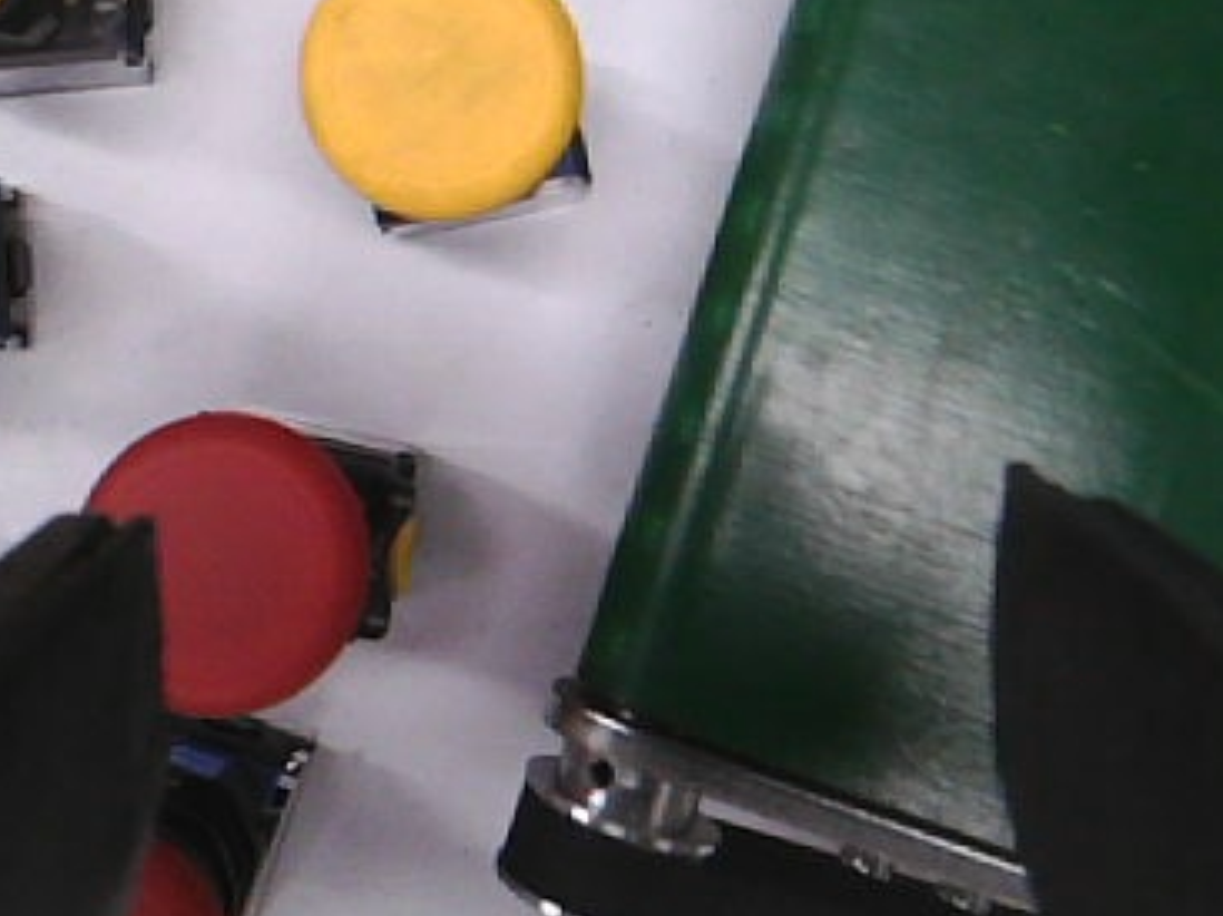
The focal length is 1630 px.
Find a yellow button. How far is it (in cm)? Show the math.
Position in the image: (442, 48)
Endpoints: (302, 80), (579, 80)
Apparent span = 579 - 302 = 277 px
Physical span: about 3.7 cm
Depth = focal length * physical span / apparent span = 1630 * 3.7 / 277 = 21.8 cm
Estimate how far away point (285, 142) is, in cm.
29.2
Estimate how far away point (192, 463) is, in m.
0.212
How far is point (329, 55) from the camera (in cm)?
21.7
